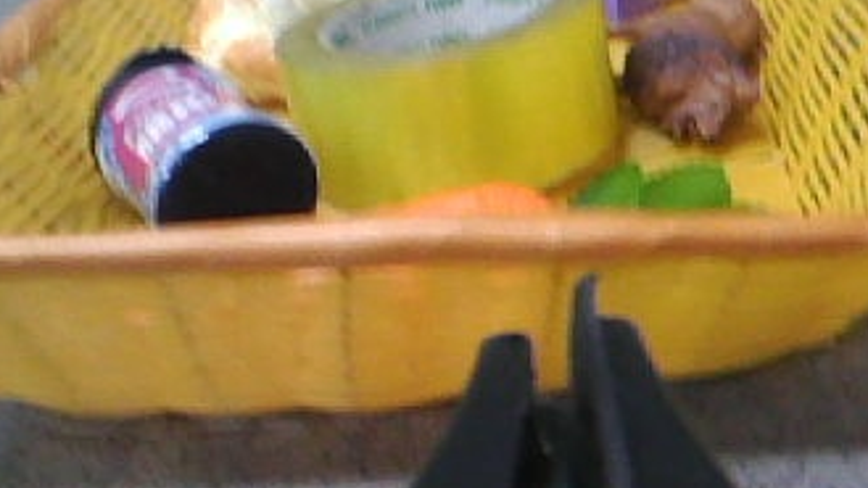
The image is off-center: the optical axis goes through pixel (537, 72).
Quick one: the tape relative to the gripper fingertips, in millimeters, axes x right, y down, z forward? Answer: -26, -31, 270
